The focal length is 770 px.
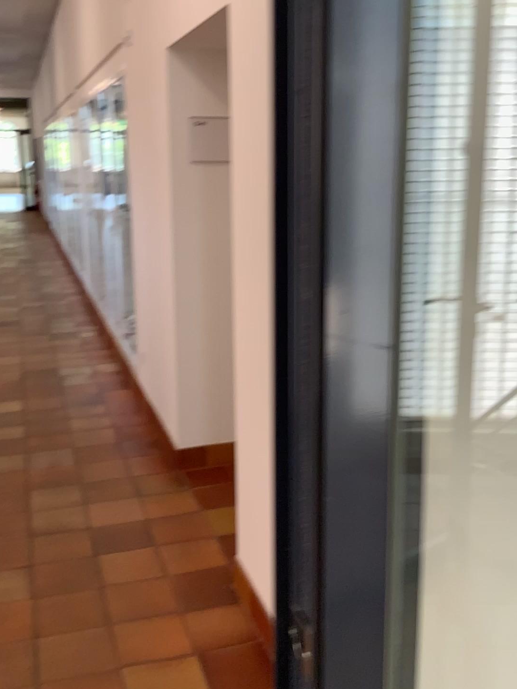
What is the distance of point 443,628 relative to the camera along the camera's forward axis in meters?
1.49

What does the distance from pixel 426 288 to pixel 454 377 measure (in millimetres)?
150

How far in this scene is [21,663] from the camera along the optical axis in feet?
8.31

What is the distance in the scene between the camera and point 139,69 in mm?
3747

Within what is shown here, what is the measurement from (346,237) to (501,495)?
30.9 inches

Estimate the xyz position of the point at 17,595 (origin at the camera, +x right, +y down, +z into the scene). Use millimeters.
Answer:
(-903, 941, 2921)

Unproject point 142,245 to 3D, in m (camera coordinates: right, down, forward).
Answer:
(-0.62, -0.53, 4.08)

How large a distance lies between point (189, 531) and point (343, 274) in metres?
2.88

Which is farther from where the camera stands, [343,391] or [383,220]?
[343,391]

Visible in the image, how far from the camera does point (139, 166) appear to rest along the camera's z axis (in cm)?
392

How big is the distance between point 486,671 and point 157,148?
2.90 metres

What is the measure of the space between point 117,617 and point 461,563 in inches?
68.1

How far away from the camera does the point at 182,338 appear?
12.6ft

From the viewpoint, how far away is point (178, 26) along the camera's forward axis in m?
2.89

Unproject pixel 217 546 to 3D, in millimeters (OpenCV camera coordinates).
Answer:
(-169, 839, 3253)

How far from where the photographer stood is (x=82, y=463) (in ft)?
13.3

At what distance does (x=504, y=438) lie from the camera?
1.21 metres

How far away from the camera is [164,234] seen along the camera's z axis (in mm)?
3737

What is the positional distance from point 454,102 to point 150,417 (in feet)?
12.3
